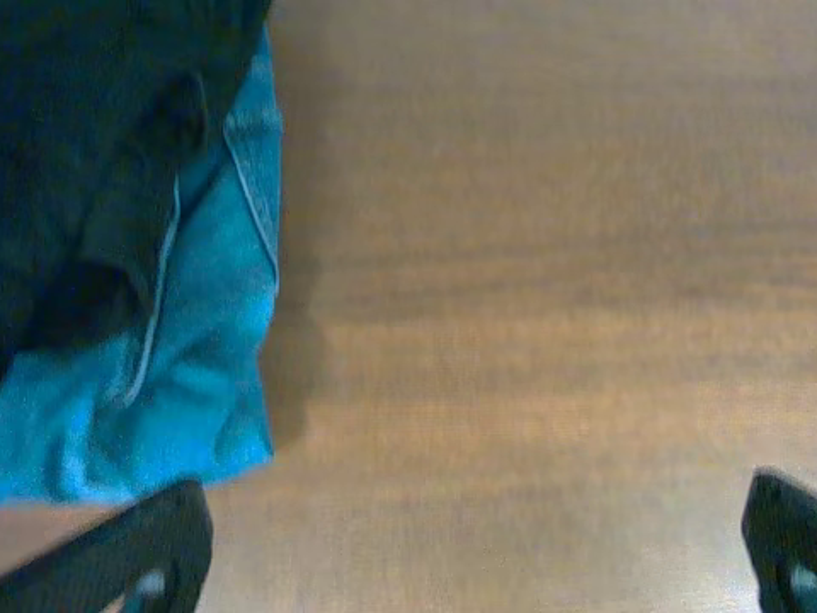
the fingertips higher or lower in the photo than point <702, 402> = lower
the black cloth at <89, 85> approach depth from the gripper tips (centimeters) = 19.5
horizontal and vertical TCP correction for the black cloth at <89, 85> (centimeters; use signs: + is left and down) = 17.7, -5.3
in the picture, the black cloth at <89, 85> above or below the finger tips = above
